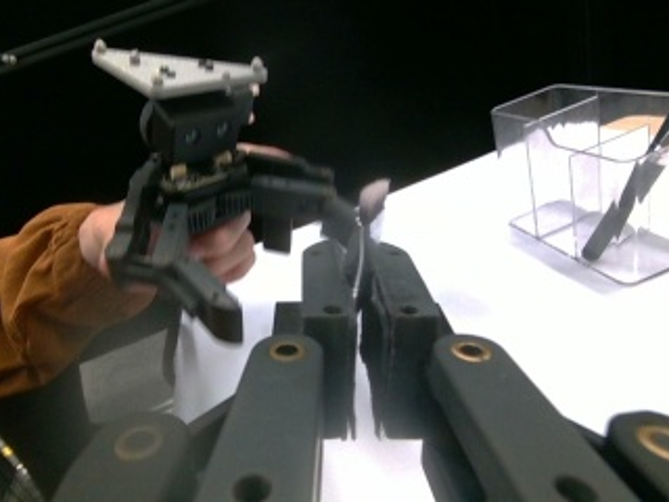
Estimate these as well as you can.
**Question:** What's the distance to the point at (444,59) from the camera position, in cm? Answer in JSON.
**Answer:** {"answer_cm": 94.1}

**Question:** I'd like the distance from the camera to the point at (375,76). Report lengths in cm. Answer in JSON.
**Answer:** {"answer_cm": 91.0}

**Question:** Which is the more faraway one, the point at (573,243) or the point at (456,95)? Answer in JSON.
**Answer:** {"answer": "point at (456,95)"}

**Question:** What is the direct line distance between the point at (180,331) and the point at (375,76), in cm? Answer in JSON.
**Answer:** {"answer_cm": 69.8}

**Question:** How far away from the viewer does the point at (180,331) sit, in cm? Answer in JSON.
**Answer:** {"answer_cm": 39.6}

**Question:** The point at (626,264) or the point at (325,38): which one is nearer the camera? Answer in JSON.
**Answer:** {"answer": "point at (626,264)"}

